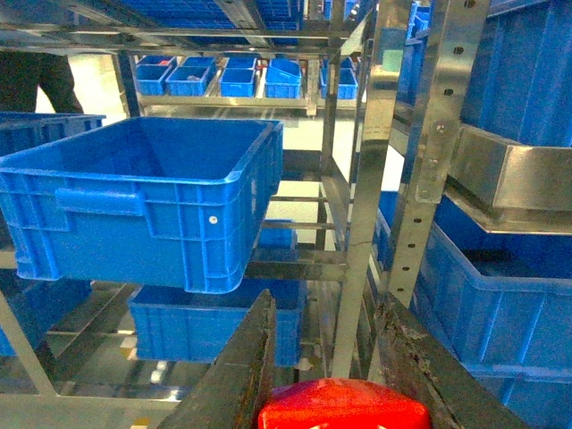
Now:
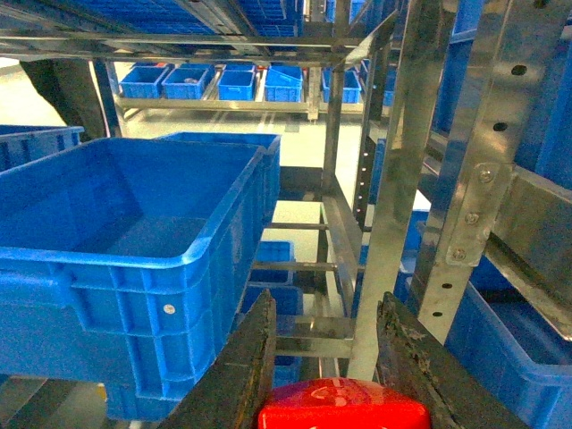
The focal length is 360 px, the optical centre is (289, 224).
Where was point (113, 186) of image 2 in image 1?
[143, 158]
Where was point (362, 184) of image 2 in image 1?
[355, 166]
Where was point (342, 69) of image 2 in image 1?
[338, 60]
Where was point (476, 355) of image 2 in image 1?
[446, 286]
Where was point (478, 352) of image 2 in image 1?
[447, 283]
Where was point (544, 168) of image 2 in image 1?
[484, 123]
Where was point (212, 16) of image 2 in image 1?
[237, 13]
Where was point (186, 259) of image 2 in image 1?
[227, 180]
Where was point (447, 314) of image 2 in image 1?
[419, 245]
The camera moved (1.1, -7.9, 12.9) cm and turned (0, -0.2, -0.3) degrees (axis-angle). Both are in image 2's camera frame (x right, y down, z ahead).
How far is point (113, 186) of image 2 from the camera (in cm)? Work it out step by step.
Match in image 1: (143, 158)
Lens distortion: small
Corrected for the turn = (143, 158) rotated by (0, 0.2, 0.3) degrees = (145, 157)
Parallax in x = 145 − 113 = 32 px
Pixels from centre = 145 − 289 = -144 px
Depth = (focal length × move right − pixels from centre × move ahead) / parallax = (360 × 1.1 − (-144) × 12.9) / 32 = (396 − (-1857.6)) / 32 = 2253.6 / 32 = 70.4 cm
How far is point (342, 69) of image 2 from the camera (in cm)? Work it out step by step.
Match in image 1: (338, 60)
Lens distortion: small
Corrected for the turn = (338, 60) rotated by (0, 0.2, 0.3) degrees = (340, 60)
Parallax in y = 60 − 69 = -9 px, too small to triangulate
Estimated depth ≈ 90.8 cm
